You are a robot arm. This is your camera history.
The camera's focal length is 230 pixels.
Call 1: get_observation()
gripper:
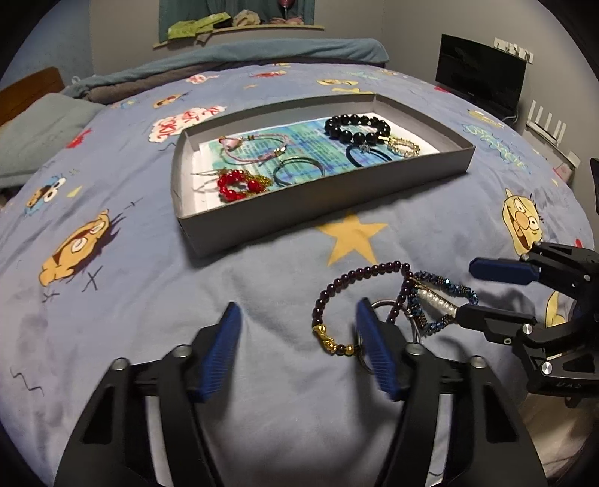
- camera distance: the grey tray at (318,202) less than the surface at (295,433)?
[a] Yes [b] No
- [b] No
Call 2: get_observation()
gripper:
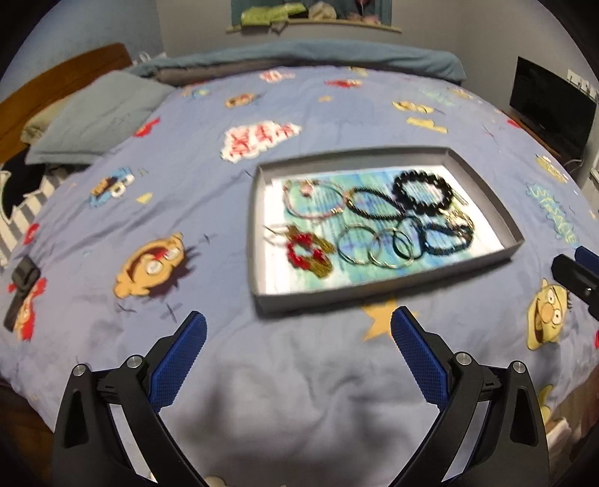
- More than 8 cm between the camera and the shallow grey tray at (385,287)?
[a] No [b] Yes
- [b] Yes
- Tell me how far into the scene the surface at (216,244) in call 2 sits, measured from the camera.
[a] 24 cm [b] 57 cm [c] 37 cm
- [a] 24 cm
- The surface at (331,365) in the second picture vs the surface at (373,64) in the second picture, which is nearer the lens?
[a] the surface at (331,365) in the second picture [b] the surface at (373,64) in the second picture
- [a] the surface at (331,365) in the second picture
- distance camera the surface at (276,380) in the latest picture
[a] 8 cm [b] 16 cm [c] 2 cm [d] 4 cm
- [b] 16 cm
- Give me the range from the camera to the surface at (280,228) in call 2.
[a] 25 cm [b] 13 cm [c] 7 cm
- [a] 25 cm
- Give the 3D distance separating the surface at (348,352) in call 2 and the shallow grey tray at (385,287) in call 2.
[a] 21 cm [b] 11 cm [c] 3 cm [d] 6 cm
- [d] 6 cm
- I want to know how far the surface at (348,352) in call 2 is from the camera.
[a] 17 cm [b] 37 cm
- [a] 17 cm
